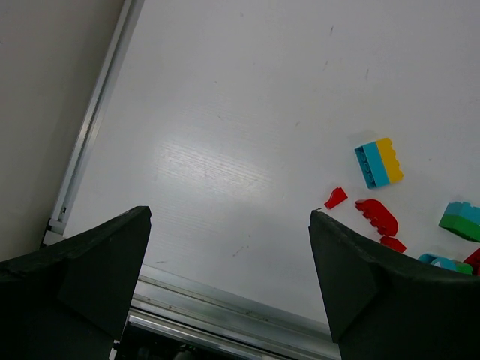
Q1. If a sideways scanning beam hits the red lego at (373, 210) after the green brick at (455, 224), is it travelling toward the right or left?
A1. left

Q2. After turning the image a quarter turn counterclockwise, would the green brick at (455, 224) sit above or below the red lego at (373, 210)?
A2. above

